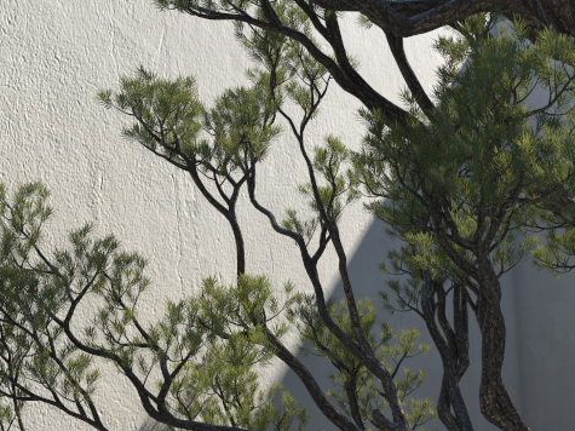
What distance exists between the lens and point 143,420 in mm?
3430

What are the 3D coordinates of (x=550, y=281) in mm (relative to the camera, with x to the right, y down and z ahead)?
(1441, 360, 5773)

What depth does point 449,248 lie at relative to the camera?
2.30 m

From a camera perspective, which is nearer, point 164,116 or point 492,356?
point 492,356

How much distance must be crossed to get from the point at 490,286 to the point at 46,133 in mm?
1550

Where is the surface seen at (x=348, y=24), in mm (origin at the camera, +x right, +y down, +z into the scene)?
(265, -822, 4683)

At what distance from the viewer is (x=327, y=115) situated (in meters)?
4.48

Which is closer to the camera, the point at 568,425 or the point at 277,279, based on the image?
the point at 277,279

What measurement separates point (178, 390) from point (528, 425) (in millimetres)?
3150

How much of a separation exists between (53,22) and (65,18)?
2.1 inches

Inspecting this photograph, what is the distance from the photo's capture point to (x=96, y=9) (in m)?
3.45

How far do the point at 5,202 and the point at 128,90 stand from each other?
0.50m

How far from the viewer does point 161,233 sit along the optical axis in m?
3.59

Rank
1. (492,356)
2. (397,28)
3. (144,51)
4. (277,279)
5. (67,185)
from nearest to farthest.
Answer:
(397,28), (492,356), (67,185), (144,51), (277,279)

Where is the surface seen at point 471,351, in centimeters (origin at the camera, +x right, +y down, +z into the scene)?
(94, 69, 538)

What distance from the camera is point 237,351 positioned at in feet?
7.70

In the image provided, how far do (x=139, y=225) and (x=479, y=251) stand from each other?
5.15 feet

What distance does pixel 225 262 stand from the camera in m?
3.84

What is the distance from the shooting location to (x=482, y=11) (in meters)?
2.29

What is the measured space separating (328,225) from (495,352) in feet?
2.68

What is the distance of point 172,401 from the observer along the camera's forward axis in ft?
11.6

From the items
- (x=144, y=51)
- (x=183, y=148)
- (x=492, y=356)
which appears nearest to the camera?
(x=492, y=356)
